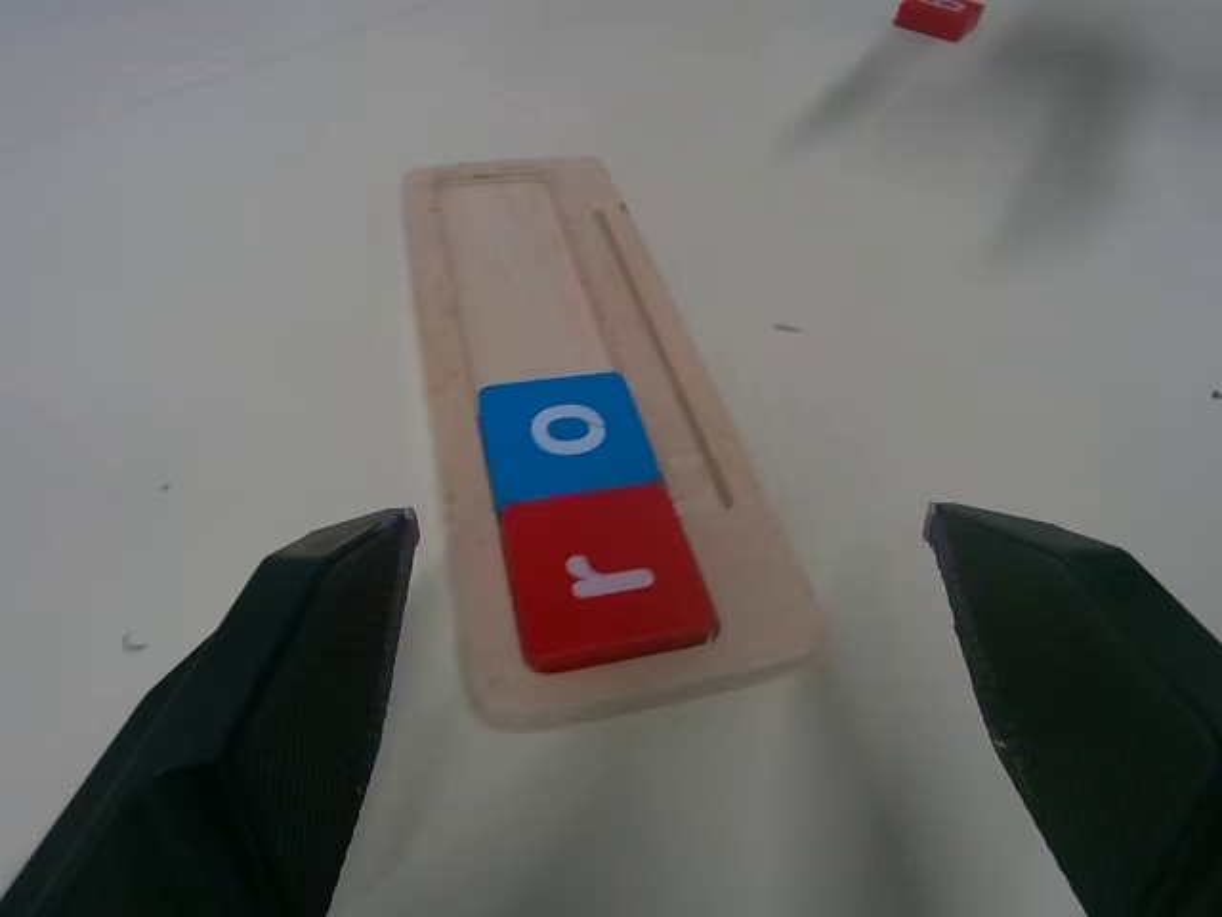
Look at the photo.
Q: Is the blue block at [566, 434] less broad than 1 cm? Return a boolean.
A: false
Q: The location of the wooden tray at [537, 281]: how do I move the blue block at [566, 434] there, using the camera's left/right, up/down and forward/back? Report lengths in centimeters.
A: left: 0.9; up: 3.9; forward: 4.5
